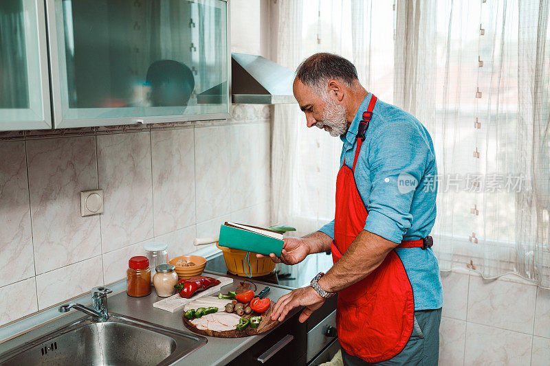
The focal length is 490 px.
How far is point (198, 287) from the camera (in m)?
1.838
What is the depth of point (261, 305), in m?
1.657
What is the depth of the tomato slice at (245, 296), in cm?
172.7
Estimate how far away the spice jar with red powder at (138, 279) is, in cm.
178.4
